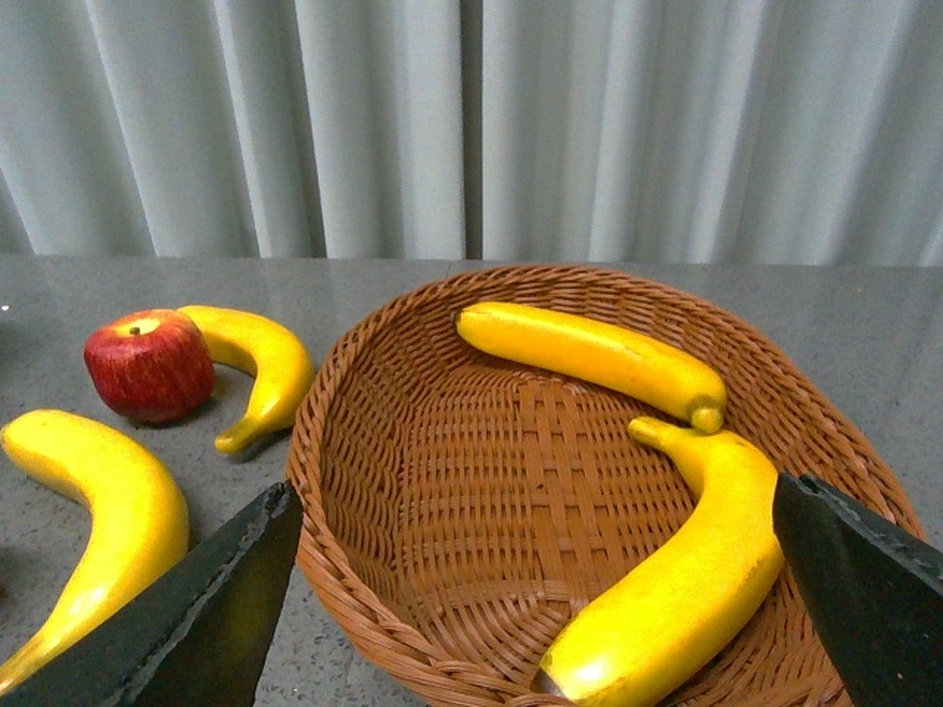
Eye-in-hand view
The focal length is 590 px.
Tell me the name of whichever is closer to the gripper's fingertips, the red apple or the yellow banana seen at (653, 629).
The yellow banana.

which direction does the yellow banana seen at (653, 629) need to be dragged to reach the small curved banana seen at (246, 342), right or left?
Left.

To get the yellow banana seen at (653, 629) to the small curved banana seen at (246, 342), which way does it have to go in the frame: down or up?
Up.

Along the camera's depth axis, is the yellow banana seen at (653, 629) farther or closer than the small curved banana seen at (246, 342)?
Closer.

